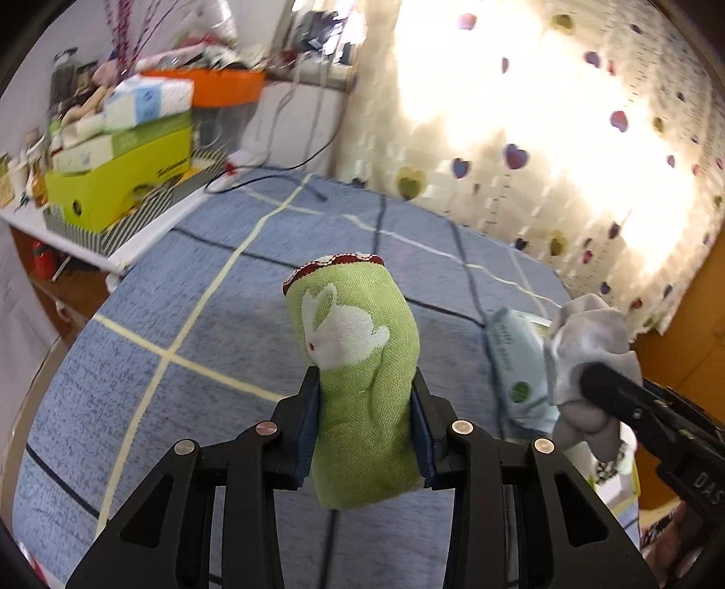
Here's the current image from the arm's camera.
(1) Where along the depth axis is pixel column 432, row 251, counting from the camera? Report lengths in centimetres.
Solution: roughly 45.1 cm
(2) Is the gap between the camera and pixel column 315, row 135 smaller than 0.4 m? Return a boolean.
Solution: false
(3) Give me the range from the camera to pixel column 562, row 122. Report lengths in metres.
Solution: roughly 0.412 m
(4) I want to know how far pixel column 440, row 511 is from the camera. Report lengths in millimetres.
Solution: roughly 171 mm
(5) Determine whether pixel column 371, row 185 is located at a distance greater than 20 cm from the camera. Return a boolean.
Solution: true
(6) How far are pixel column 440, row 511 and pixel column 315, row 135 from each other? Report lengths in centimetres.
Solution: roughly 72.5 cm
